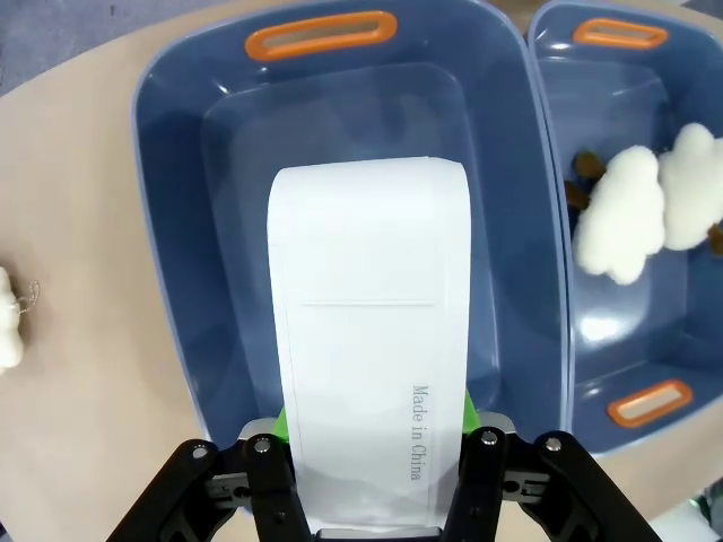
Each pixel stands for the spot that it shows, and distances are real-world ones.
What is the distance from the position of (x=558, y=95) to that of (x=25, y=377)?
51.5 cm

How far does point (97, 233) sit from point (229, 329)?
0.438 ft

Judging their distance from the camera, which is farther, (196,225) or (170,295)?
(196,225)

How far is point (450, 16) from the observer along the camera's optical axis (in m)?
0.188

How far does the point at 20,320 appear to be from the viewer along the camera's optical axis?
271mm

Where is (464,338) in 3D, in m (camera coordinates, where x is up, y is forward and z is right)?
(-0.014, 0.094, 0.025)

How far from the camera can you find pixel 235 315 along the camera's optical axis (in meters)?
0.273

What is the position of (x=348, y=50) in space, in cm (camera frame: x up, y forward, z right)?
(13.6, 21.9, -0.7)

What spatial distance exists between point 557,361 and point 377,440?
0.150 m

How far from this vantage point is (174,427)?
11.62 inches

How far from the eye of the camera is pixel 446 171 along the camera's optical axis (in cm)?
9.1

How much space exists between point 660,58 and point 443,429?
332 millimetres

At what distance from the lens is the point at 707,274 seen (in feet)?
0.863

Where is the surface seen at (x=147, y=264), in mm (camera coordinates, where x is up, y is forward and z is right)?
(9, 274, -157)

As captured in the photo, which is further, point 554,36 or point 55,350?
point 55,350

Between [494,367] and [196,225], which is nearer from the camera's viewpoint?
[196,225]

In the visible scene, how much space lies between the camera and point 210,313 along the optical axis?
9.12 inches

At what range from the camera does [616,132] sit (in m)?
0.272

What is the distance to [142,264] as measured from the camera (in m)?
0.273

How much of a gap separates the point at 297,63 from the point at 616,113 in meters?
0.250

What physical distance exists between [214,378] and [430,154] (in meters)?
0.198

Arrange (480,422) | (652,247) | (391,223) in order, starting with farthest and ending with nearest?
(652,247), (480,422), (391,223)

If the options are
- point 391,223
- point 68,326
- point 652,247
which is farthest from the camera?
point 68,326
